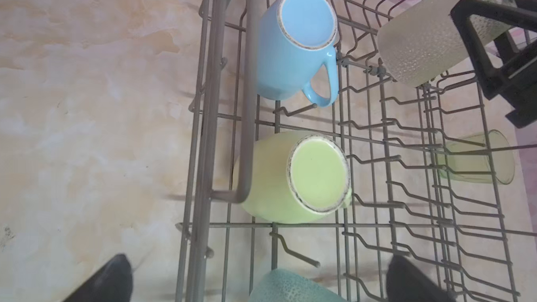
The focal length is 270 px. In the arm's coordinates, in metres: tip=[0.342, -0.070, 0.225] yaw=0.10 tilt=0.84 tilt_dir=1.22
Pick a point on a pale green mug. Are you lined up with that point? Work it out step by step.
Pale green mug: pixel (302, 175)
Going straight down, the gripper lands at: (206, 246)
Error right in the picture ≈ 0.076 m
Error up in the picture ≈ 0.039 m
Picture right, in the arm's axes = (cos(yaw), sin(yaw)) = (cos(0.10), sin(0.10)) = (0.995, 0.100)
Picture up, in the arm's axes = (-sin(yaw), cos(yaw)) = (-0.100, 0.995)
Move = error right × picture right + error up × picture up = 0.076 × (0.995, 0.100) + 0.039 × (-0.100, 0.995) = (0.072, 0.046) m
Goal = tip + move = (0.342, -0.070) + (0.072, 0.046) = (0.414, -0.024) m
Length of the move = √(0.072² + 0.046²) = 0.085 m
Lined up (within 0.02 m)? 0.085 ≥ 0.02, so no
